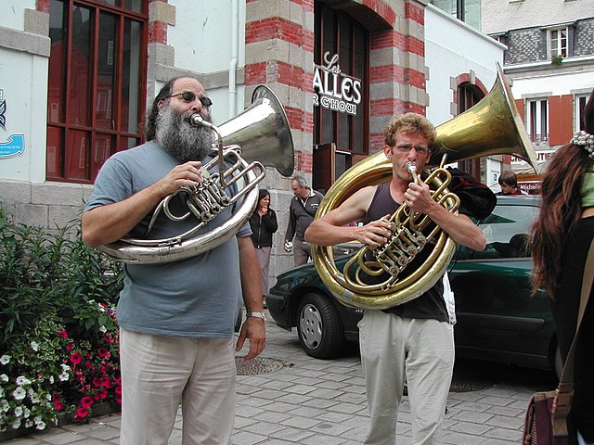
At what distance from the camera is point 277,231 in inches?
424

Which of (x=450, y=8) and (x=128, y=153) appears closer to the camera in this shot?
(x=128, y=153)

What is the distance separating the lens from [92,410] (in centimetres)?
479

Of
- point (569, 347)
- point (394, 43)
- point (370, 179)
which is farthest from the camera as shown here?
point (394, 43)

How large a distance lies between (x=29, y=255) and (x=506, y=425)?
361cm

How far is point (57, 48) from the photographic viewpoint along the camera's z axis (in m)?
9.22

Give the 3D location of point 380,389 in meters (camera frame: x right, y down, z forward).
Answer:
(0.40, 0.80, 3.23)

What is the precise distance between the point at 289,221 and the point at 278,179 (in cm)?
77

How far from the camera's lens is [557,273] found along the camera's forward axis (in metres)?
1.72

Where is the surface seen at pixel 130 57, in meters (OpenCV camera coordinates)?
(-2.55, -2.54, 10.36)

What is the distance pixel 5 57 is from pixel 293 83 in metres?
4.35

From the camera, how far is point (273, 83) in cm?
1060

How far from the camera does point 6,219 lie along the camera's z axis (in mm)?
5035

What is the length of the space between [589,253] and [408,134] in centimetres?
180

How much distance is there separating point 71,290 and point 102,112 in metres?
5.51

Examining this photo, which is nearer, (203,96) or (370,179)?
(203,96)

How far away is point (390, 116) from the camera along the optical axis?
45.6ft

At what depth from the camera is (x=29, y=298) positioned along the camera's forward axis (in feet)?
14.9

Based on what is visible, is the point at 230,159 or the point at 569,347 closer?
the point at 569,347

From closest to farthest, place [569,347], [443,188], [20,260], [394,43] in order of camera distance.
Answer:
1. [569,347]
2. [443,188]
3. [20,260]
4. [394,43]

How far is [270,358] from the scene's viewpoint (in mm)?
6832

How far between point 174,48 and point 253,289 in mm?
8362

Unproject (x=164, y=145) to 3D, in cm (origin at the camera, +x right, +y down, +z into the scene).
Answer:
(-55, -32, 279)
